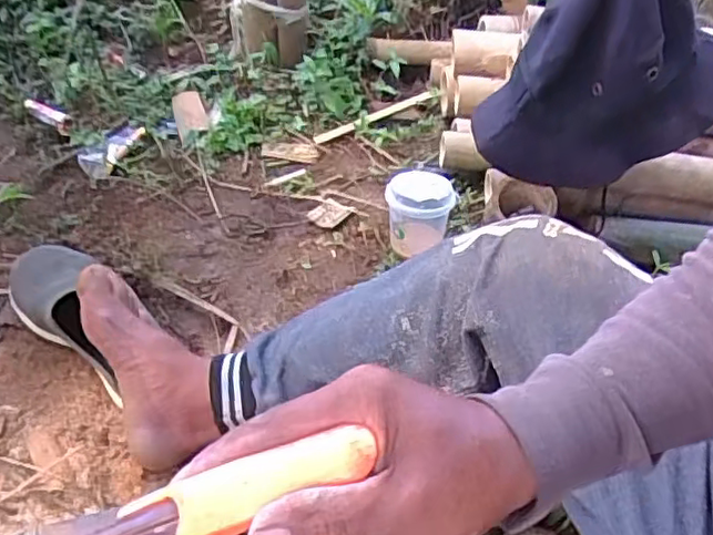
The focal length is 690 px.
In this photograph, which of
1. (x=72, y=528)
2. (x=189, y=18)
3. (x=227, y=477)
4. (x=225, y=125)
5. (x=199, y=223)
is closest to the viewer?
(x=227, y=477)

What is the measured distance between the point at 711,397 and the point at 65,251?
749 mm

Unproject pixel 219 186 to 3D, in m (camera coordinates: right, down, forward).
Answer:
(-0.202, -0.120, 1.055)

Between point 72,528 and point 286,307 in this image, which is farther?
point 286,307

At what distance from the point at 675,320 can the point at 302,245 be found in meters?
0.666

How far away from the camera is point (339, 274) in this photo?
36.14 inches

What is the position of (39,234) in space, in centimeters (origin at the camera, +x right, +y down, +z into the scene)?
(-42.5, -4.4, 97.9)

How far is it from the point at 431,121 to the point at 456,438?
0.937 meters

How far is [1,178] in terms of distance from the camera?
1.067 meters

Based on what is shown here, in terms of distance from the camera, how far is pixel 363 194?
1.051 meters

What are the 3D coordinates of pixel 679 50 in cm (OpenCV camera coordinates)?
(33.0, -22.2, 68.1)

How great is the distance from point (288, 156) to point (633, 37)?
1.938 feet

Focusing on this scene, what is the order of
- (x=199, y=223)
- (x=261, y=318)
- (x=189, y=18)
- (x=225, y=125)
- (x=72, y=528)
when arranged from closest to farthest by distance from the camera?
(x=72, y=528)
(x=261, y=318)
(x=199, y=223)
(x=225, y=125)
(x=189, y=18)

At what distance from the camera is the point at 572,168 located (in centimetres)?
73.3

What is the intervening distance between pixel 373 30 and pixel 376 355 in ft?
2.687

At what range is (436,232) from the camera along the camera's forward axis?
0.895 meters

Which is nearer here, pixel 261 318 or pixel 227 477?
pixel 227 477

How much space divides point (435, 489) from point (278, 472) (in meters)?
0.061

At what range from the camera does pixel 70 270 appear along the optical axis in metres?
0.822

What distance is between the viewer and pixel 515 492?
272mm

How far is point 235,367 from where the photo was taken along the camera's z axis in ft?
2.271

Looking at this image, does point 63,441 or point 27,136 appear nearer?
point 63,441

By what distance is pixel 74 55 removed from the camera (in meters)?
1.206
